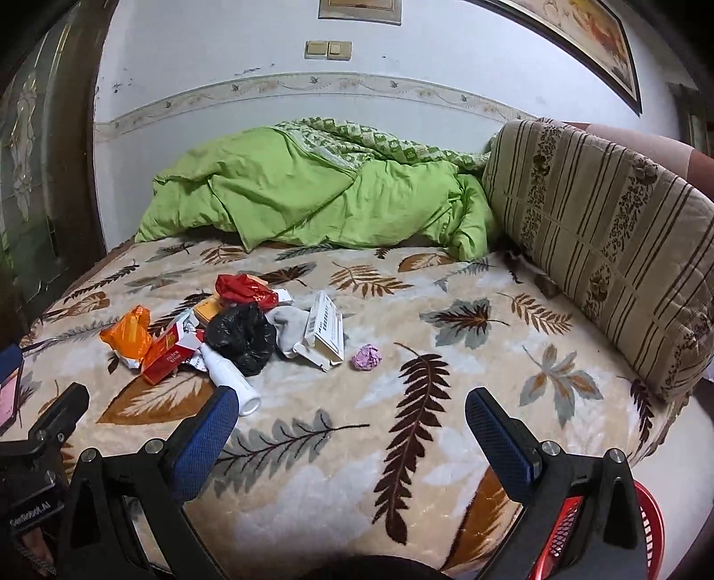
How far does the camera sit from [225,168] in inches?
23.15

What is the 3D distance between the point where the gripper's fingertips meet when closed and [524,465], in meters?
0.086

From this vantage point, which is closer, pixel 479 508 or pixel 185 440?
pixel 185 440

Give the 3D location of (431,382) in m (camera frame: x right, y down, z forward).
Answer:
(0.090, 0.084, 0.295)

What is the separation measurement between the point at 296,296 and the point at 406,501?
1.167ft

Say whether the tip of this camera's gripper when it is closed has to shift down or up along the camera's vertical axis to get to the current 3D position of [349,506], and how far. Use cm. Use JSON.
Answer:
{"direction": "down", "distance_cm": 12.0}

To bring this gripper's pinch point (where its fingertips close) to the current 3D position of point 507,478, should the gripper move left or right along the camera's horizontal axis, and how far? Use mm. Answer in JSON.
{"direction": "right", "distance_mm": 50}

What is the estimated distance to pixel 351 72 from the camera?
0.734 m

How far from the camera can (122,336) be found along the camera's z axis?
0.782 feet

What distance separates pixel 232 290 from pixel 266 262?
0.282m

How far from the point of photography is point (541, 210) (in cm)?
50.7

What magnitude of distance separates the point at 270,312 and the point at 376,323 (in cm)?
15.4

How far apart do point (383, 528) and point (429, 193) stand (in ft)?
2.371

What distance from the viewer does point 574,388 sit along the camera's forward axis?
0.874 feet

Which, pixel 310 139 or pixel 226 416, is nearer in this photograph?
pixel 226 416

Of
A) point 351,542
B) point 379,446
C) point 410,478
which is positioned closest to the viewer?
point 351,542

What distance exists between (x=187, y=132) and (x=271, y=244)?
2.235 feet

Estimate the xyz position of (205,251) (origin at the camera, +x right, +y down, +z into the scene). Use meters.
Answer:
(-0.363, -0.140, 0.598)

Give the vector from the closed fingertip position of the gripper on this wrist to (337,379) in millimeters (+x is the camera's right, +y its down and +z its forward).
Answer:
(-18, 43, 170)

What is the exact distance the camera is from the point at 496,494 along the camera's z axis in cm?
17.5

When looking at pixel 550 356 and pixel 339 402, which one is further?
pixel 550 356

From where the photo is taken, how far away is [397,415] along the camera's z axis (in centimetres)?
25.2

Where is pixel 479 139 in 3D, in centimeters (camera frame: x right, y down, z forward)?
(53.2, -70.4, 89.9)

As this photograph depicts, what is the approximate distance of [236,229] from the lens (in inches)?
24.17

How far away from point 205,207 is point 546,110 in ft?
5.000

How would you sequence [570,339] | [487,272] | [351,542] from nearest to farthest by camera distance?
1. [351,542]
2. [570,339]
3. [487,272]

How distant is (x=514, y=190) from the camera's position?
0.573 metres
